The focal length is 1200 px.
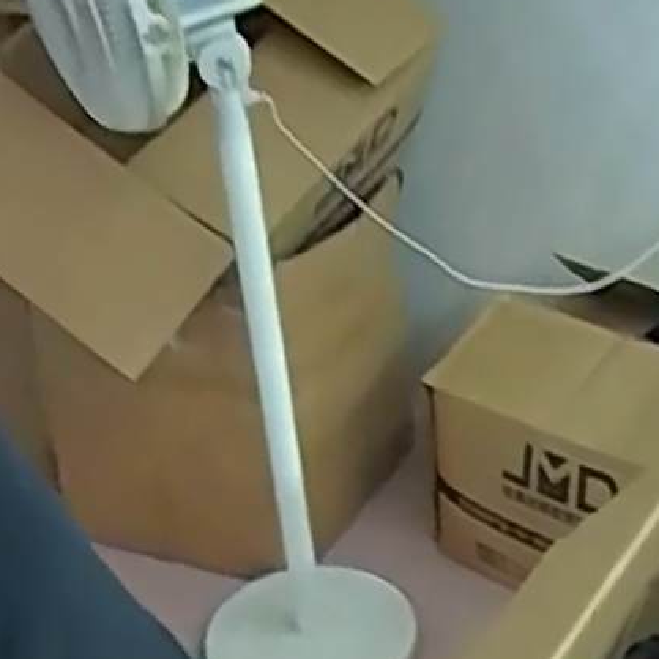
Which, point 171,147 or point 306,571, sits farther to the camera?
point 306,571

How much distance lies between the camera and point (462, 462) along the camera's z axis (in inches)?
66.21

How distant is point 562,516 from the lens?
1560 mm

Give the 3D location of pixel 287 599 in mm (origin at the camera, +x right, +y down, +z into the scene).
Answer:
(-58, 374, 1655)

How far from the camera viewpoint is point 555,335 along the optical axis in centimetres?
172.0

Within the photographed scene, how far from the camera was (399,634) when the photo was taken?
1.61 m

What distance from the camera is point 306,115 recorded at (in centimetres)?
167.3

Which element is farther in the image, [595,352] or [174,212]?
[595,352]

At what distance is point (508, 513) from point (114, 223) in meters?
0.66

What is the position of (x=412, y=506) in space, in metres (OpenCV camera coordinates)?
(0.128, 0.275, 1.850)

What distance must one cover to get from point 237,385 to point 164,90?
0.56 metres

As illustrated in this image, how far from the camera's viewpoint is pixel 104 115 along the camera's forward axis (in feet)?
3.96

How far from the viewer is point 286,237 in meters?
1.61

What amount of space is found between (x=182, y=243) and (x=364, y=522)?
58.8 cm

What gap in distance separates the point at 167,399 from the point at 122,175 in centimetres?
36.4

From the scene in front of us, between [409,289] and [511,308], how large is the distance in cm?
15.6

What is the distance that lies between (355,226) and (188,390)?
13.07 inches

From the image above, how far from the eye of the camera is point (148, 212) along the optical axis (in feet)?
4.99

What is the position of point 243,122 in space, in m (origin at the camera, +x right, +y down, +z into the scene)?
(-0.091, -0.221, 1.313)

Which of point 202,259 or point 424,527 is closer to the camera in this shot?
point 202,259

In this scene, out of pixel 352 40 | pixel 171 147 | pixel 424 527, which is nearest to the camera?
pixel 171 147

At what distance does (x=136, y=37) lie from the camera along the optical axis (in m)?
1.14

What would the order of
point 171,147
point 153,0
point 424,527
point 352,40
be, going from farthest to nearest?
point 424,527, point 352,40, point 171,147, point 153,0
